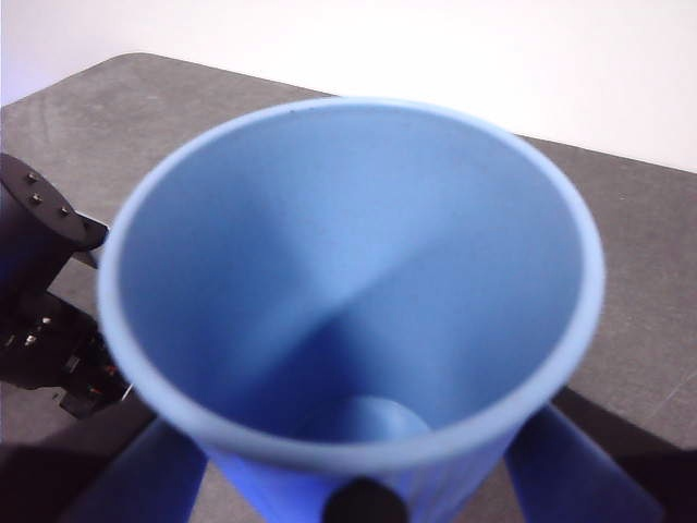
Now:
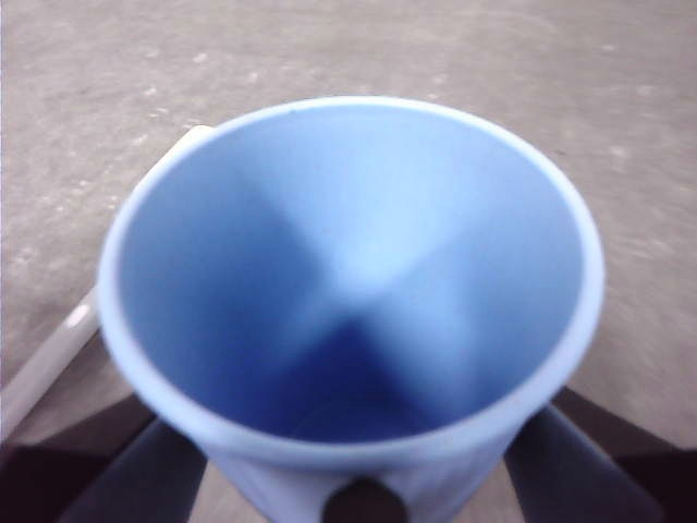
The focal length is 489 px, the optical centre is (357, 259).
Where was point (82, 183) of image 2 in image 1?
hidden
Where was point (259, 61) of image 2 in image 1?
hidden
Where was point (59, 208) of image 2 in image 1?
hidden
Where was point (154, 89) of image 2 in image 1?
hidden
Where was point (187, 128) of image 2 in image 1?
hidden
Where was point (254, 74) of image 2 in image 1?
hidden
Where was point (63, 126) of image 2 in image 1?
hidden
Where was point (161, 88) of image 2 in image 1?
hidden
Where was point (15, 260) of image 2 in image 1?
hidden
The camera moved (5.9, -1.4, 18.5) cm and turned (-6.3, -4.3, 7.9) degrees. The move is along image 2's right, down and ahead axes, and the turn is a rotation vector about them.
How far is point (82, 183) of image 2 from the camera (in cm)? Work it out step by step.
In image 1: hidden, so can't triangulate
Depth by eye ≈ 39.7 cm
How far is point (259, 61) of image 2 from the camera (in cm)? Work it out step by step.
In image 1: hidden, so can't triangulate
Depth by eye ≈ 49.6 cm
